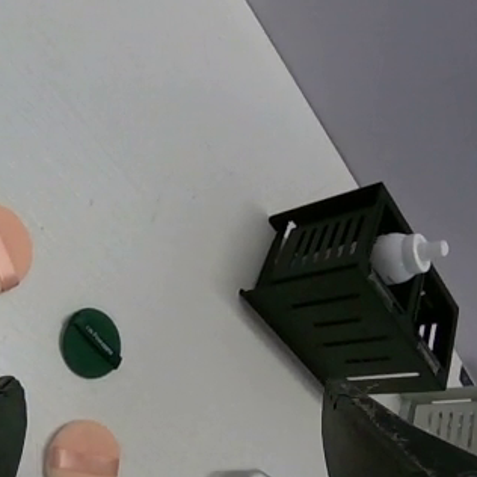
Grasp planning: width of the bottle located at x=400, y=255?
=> Best guess: 52 mm.
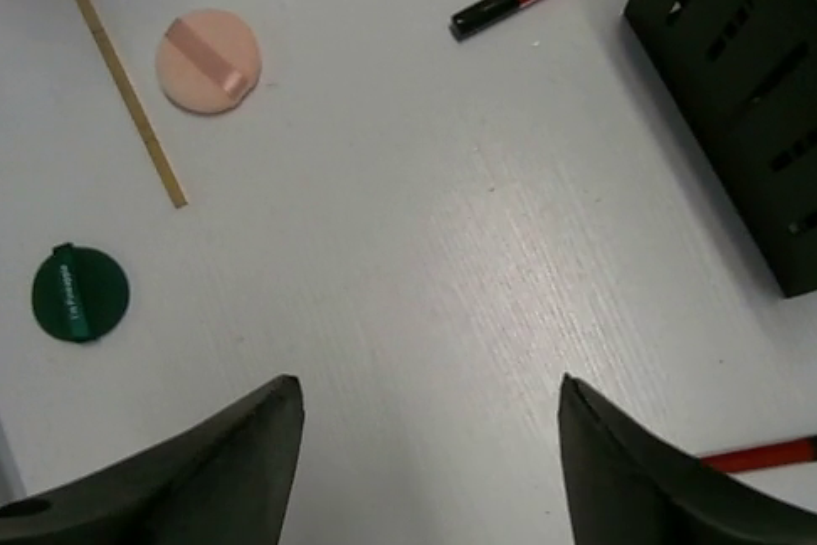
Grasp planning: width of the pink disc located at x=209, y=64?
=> Best guess: 59 mm.
